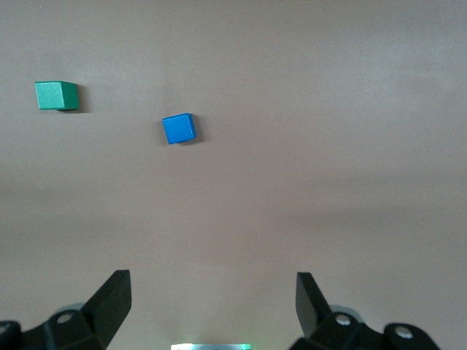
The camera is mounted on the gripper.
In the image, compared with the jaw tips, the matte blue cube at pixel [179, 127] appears higher.
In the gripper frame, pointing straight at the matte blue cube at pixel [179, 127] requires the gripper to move up.
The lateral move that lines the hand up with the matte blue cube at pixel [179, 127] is 3.6 inches left.
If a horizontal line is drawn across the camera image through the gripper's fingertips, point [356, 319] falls below it.
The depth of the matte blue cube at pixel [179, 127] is 20.8 inches.
